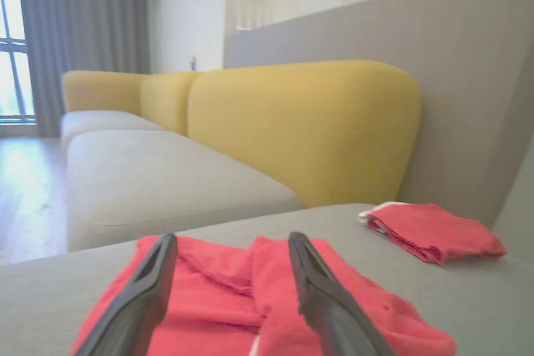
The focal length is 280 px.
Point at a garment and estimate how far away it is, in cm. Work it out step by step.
Position in the image: (443, 237)
Opposite edges: (371, 209), (492, 257)
Size in the image = √((492 - 371)² + (257 - 209)²) = 130 px
Real size ≈ 19.2 cm
Distance = focal length × real size / size in the image = 280 × 19.2 / 130 = 41.4 cm
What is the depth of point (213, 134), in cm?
130.2
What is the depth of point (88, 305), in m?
0.265
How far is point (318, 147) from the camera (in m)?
0.750
